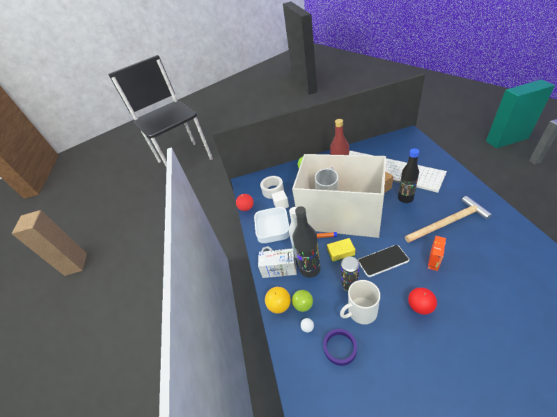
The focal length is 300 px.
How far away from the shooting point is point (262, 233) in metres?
1.21

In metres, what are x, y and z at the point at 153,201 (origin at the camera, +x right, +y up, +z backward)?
(-1.040, 0.061, -2.493)

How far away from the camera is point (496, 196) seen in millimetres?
1145

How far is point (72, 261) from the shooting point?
2004 mm

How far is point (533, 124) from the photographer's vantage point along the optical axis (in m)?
2.17

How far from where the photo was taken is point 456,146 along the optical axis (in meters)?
2.34

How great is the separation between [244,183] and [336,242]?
587 mm

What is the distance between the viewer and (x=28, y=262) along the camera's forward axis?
2.23m

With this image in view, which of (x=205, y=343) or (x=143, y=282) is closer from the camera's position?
(x=205, y=343)

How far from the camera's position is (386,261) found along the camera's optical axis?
1020 millimetres

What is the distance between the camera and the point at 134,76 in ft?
7.89

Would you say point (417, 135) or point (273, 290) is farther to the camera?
point (417, 135)

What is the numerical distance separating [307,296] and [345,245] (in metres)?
0.24

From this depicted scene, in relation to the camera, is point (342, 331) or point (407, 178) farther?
point (407, 178)

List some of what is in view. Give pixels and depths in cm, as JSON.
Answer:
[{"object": "mug", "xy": [363, 298], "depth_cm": 94.7}, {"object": "box", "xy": [436, 253], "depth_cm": 92.7}]

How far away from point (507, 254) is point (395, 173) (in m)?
0.50

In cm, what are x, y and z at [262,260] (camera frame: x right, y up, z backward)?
(-5.4, -17.8, -102.6)

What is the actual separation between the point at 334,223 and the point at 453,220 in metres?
0.42
